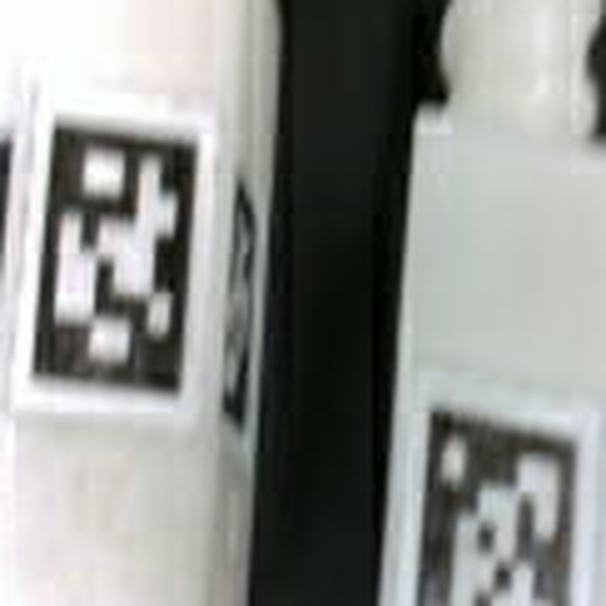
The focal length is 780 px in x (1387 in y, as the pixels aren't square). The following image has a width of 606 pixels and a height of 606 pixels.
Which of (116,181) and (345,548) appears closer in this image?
(116,181)

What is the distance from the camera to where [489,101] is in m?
0.11

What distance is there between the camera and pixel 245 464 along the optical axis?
0.405 ft

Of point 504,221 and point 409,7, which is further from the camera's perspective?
point 409,7

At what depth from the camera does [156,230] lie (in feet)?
0.35

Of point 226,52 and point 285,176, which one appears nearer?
point 226,52

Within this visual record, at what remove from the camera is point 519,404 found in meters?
0.10

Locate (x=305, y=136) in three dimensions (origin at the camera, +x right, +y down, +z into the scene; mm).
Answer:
(0, -16, 137)

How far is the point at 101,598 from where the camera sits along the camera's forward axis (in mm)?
100

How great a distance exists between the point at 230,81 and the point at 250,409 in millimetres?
33

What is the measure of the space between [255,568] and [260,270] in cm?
2.8

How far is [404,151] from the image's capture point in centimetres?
13.5

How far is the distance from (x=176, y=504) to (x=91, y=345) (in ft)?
0.05

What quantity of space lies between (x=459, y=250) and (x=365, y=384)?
35 mm

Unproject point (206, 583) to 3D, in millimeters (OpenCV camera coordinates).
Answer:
(-12, 20, 101)

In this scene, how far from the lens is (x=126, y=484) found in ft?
0.33

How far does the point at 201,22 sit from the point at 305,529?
0.05 m

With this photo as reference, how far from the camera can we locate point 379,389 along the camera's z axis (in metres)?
0.13

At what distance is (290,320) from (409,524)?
4.3cm

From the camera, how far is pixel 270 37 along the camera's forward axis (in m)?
0.13

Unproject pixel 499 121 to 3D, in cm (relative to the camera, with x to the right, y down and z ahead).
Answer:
(2.6, -1.4, 10.3)
